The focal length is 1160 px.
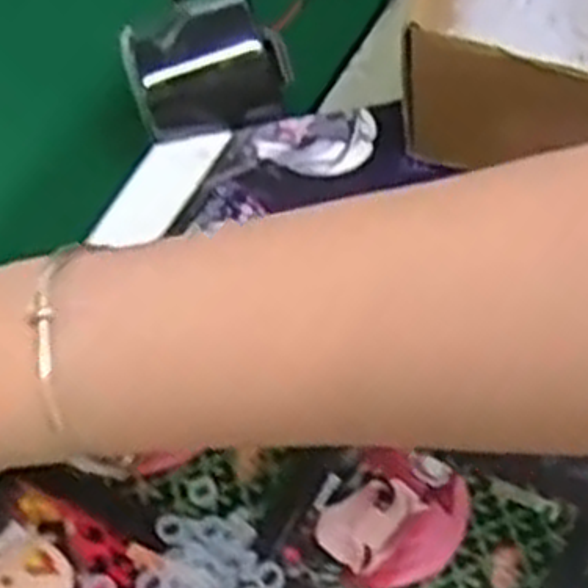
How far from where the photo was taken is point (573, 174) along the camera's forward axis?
268mm

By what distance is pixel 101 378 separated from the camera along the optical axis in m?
0.288

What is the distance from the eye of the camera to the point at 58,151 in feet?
2.327

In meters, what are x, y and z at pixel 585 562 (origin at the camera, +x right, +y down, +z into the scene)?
(0.090, 0.083, 0.357)

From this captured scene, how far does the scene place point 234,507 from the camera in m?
0.384

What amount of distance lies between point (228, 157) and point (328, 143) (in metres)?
0.039

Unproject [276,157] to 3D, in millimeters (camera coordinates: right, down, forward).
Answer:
(-7, -54, 456)

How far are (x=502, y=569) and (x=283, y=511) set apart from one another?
0.073 metres

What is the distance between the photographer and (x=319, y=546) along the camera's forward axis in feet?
1.233

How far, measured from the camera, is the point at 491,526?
0.370m

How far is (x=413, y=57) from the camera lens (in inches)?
15.71

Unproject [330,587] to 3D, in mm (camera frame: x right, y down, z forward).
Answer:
(12, 90, 368)

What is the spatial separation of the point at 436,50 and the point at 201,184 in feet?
0.363

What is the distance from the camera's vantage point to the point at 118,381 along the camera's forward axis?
0.289m

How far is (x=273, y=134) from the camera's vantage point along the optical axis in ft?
1.505
